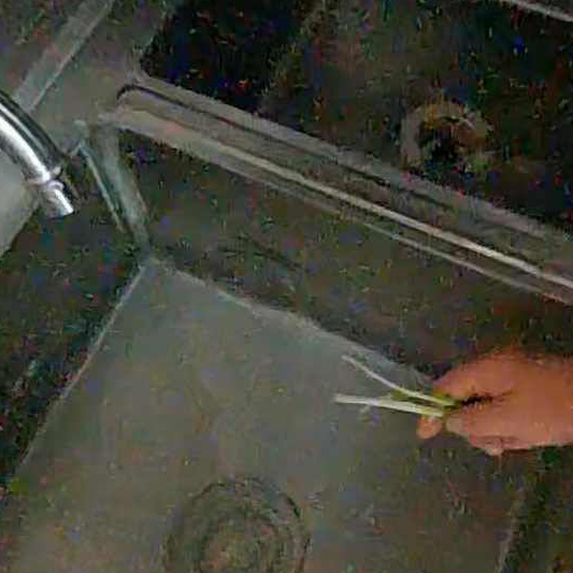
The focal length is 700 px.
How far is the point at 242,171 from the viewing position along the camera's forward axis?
54.5 cm

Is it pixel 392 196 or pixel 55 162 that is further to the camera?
pixel 392 196

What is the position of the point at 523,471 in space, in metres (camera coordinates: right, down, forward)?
(0.156, 0.122, 0.460)

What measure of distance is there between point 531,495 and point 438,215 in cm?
20.3

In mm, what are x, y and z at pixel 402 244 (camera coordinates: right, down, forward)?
(84, -29, 515)

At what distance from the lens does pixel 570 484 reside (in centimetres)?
44.9

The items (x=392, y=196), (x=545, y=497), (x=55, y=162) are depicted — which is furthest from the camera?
(x=392, y=196)

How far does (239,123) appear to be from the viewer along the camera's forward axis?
0.560 meters

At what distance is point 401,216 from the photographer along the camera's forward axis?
0.520 metres

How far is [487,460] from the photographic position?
18.59 inches

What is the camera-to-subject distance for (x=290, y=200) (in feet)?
1.755

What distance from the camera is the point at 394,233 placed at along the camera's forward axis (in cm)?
51.5

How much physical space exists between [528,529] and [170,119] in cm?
39.3

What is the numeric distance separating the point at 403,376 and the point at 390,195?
134 millimetres

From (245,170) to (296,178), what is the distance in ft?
0.132

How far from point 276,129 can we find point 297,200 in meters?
0.063

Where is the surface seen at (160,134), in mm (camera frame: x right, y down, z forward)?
(-98, -117, 557)

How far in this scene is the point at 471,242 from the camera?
0.507 metres

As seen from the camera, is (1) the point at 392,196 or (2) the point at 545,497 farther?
(1) the point at 392,196

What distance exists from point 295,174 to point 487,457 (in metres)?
0.245

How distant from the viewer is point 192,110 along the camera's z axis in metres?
0.564

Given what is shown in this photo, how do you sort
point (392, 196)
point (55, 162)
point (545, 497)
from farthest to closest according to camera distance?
point (392, 196)
point (545, 497)
point (55, 162)
